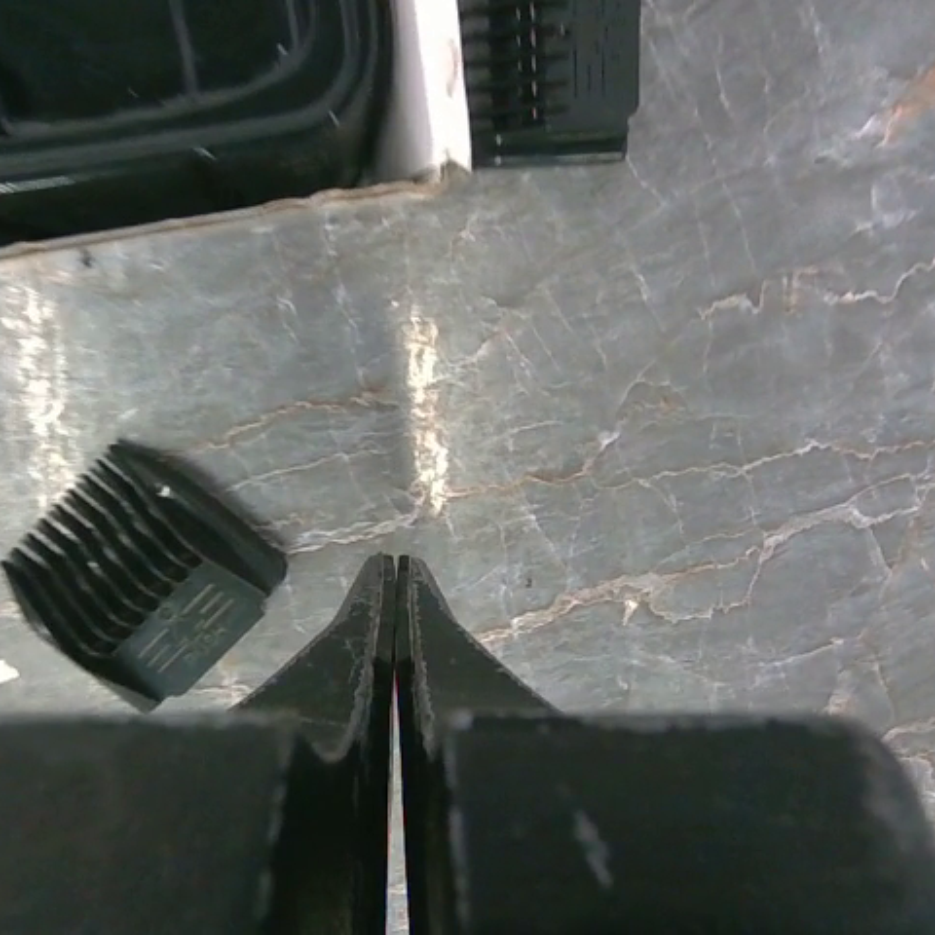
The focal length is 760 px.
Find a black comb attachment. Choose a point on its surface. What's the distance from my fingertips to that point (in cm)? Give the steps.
Where the fingertips would meet: pixel (397, 575), depth ≈ 14.9 cm
Black comb attachment: pixel (143, 569), depth ≈ 16.9 cm
Forward = object depth - fingertip depth = 16.9 - 14.9 = 2.0 cm
Right of the fingertips ≈ -5.7 cm
Down from the fingertips ≈ 0.2 cm
Total distance = sqrt(forward^2 + right^2 + down^2) = sqrt(2.0^2 + (-5.7)^2 + 0.2^2) = 6.0 cm
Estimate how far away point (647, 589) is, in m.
0.197
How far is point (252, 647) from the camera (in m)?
0.188
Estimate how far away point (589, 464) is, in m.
0.186
